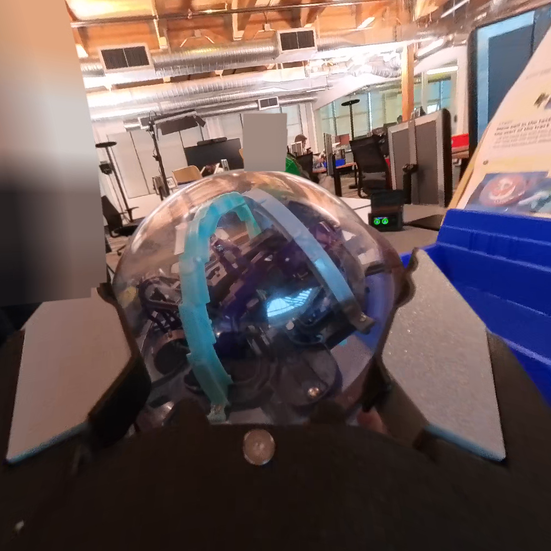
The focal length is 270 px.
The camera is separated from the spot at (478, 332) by 3.3 inches.
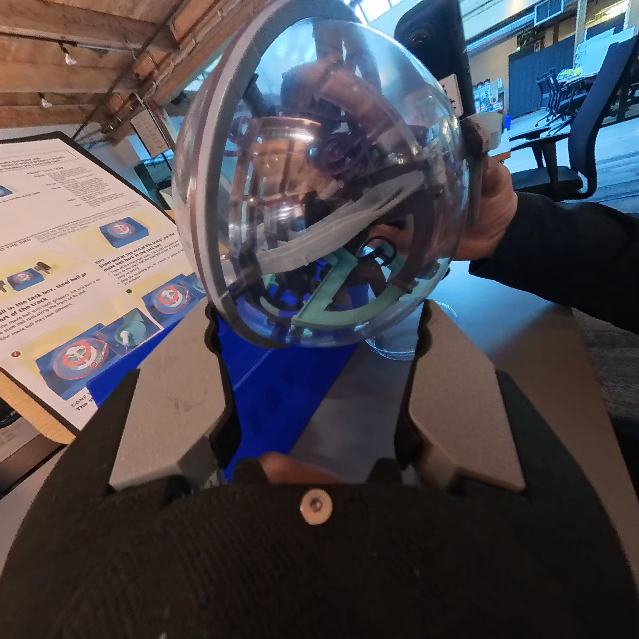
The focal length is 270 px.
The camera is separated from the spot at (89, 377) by 12.5 inches.
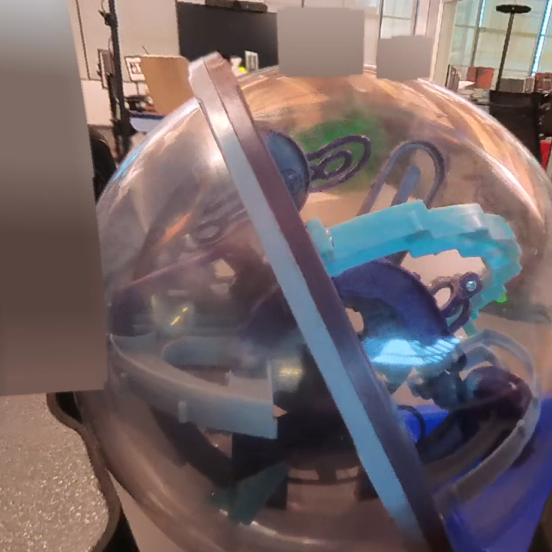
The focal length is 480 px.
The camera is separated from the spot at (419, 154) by 4.4 inches.
